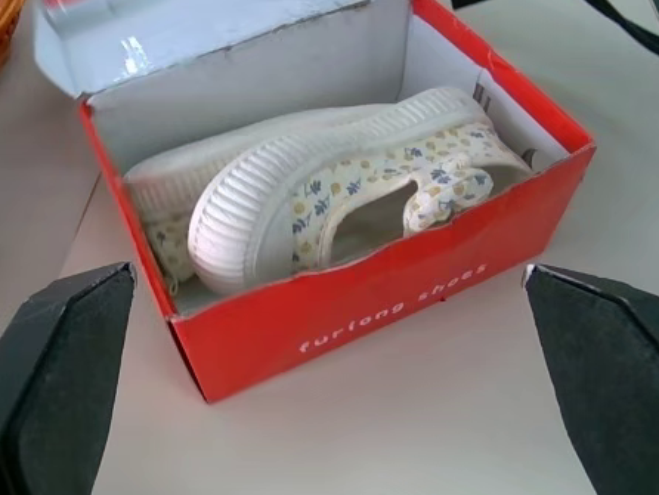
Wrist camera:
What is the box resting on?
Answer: It's resting on a plain, pale surface.
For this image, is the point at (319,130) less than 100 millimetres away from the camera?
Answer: No
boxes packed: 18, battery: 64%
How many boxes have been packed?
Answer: 18 boxes
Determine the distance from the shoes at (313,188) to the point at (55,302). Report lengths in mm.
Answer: About 179 millimetres
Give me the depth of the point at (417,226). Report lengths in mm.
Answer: About 243 millimetres
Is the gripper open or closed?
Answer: The gripper is open.
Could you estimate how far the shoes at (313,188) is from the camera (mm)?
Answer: About 249 millimetres
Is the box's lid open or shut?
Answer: It's open.
